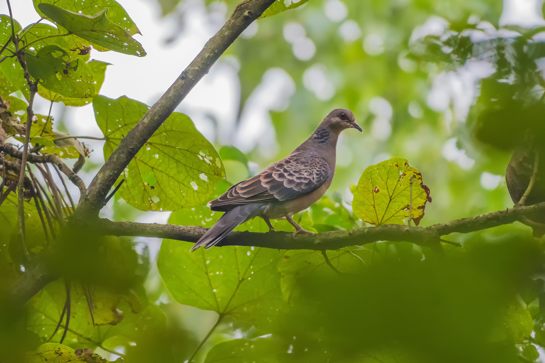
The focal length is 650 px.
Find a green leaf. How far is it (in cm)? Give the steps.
Location: (161, 158)
Edges: (92, 100), (208, 198)
Size in the image = sqrt((208 - 92)^2 + (198 - 100)^2) = 152 px
Real size ≈ 18.9 cm
Depth = focal length * real size / size in the image = 650 * 18.9 / 152 = 80.8 cm
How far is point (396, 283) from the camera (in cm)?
39.7
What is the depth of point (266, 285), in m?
0.74
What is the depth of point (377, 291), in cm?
39.8
